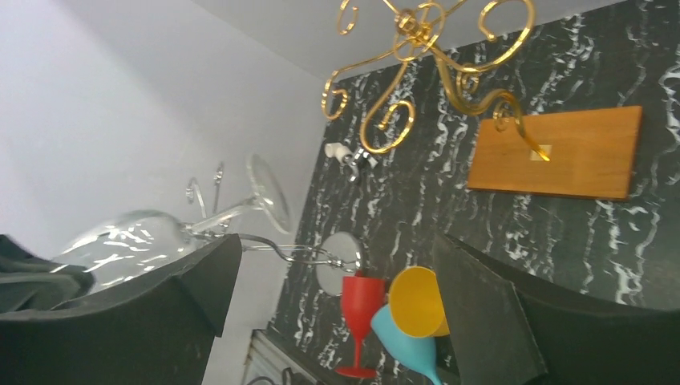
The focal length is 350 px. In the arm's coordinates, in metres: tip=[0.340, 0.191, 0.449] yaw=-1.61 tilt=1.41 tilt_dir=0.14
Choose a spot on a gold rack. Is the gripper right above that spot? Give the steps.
Gold rack: pixel (418, 30)
Going straight down, the gripper lands at: (595, 317)
Gap right in the picture: about 0.003 m
Gap up in the picture: about 0.223 m
Picture right, in the arm's axes = (cos(yaw), sin(yaw)) = (cos(-1.61), sin(-1.61)) = (-0.039, -0.999)
Picture up, in the arm's axes = (-sin(yaw), cos(yaw)) = (0.999, -0.039)
Move = gap right * picture right + gap up * picture up = 0.003 * (-0.039, -0.999) + 0.223 * (0.999, -0.039) = (0.223, -0.012) m
Target = tip + move = (0.340, 0.191) + (0.223, -0.012) = (0.563, 0.179) m
Distance to move = sqrt(0.223^2 + (-0.012)^2) = 0.223 m
Lined up (within 0.02 m)? 0.223 >= 0.02, so no
